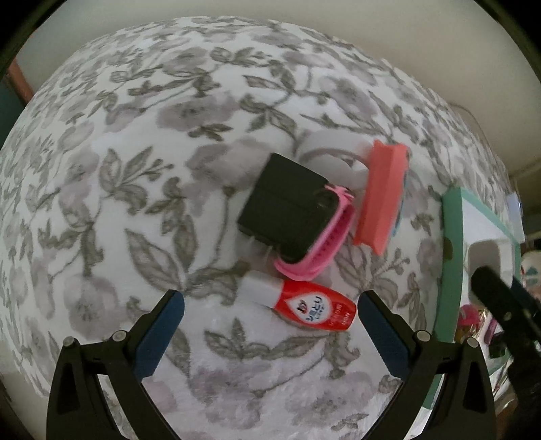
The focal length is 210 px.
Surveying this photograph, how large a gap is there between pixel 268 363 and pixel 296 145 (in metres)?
0.168

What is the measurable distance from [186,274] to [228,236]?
39 millimetres

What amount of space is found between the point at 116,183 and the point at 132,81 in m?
0.157

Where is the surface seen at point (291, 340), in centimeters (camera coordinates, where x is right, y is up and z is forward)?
(1.5, -7.5, 13.0)

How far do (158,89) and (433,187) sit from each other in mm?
324

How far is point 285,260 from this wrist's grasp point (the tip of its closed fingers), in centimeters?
3.3

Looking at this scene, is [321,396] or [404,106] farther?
[404,106]

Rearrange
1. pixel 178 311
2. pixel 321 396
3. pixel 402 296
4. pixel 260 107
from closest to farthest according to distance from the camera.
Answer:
pixel 178 311, pixel 321 396, pixel 402 296, pixel 260 107

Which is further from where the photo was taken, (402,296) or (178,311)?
(402,296)

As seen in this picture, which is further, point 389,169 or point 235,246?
point 235,246

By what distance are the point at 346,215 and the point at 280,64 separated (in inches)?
7.88

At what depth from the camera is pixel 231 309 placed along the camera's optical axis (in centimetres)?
13.0

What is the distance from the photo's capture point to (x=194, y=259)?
0.134 meters

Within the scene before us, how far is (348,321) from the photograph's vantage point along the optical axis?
11.6 centimetres

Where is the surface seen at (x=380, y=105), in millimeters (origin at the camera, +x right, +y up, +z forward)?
(135, 155, 192)

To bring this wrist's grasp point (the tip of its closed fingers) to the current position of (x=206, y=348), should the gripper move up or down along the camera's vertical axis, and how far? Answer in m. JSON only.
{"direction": "down", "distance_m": 0.044}

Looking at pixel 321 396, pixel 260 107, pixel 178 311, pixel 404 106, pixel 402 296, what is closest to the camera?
pixel 178 311

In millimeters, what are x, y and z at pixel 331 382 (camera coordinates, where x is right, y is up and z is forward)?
(48, -116, 125)

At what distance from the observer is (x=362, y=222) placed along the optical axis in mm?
116

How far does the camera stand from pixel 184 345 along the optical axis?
12.0cm

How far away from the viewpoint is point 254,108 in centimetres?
16.6

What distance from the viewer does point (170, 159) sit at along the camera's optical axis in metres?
0.147

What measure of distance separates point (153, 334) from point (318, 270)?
3.98 inches

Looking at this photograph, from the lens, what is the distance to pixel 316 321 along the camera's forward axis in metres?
0.118

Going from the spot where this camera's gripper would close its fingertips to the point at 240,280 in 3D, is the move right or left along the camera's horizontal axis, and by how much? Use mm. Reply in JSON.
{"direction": "left", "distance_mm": 19}

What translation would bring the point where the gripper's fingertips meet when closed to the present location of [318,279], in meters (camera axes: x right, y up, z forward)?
(0.035, 0.002, 0.011)

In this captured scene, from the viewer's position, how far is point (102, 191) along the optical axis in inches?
5.25
